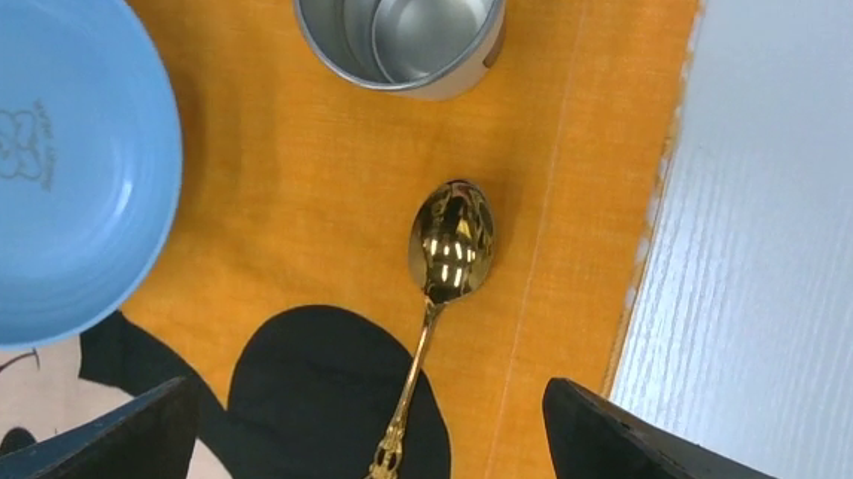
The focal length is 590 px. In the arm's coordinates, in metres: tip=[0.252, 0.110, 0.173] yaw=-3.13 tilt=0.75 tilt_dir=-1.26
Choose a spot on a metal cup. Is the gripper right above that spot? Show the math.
Metal cup: pixel (402, 20)
Where the gripper would land: (449, 302)
Error right in the image ≈ -0.027 m
Error up in the image ≈ 0.135 m
Image right, in the arm's axes = (cos(yaw), sin(yaw)) = (cos(-3.13), sin(-3.13)) = (-1.000, -0.012)
Image up, in the arm's axes = (-sin(yaw), cos(yaw)) = (0.012, -1.000)
Move = error right × image right + error up × image up = -0.027 × (-1.000, -0.012) + 0.135 × (0.012, -1.000) = (0.029, -0.135) m
New position = tip + move = (0.252, 0.110) + (0.029, -0.135) = (0.281, -0.025) m
Distance to move = √(0.029² + (-0.135)²) = 0.138 m
Lined up (within 0.02 m)? 0.138 ≥ 0.02, so no
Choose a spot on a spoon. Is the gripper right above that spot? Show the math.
Spoon: pixel (451, 232)
Where the gripper would land: (449, 302)
Error right in the image ≈ 0.002 m
Error up in the image ≈ 0.034 m
Image right, in the arm's axes = (cos(yaw), sin(yaw)) = (cos(-3.13), sin(-3.13)) = (-1.000, -0.012)
Image up, in the arm's axes = (-sin(yaw), cos(yaw)) = (0.012, -1.000)
Move = error right × image right + error up × image up = 0.002 × (-1.000, -0.012) + 0.034 × (0.012, -1.000) = (-0.002, -0.034) m
New position = tip + move = (0.252, 0.110) + (-0.002, -0.034) = (0.250, 0.076) m
Distance to move = √((-0.002)² + (-0.034)²) = 0.034 m
Lined up (within 0.02 m)? 0.034 ≥ 0.02, so no
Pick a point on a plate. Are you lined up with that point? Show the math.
Plate: pixel (45, 136)
Where the gripper would land: (449, 302)
Error right in the image ≈ -0.222 m
Error up in the image ≈ 0.083 m
Image right, in the arm's axes = (cos(yaw), sin(yaw)) = (cos(-3.13), sin(-3.13)) = (-1.000, -0.012)
Image up, in the arm's axes = (-sin(yaw), cos(yaw)) = (0.012, -1.000)
Move = error right × image right + error up × image up = -0.222 × (-1.000, -0.012) + 0.083 × (0.012, -1.000) = (0.223, -0.080) m
New position = tip + move = (0.252, 0.110) + (0.223, -0.080) = (0.475, 0.030) m
Distance to move = √(0.223² + (-0.080)²) = 0.237 m
Lined up (within 0.02 m)? 0.237 ≥ 0.02, so no
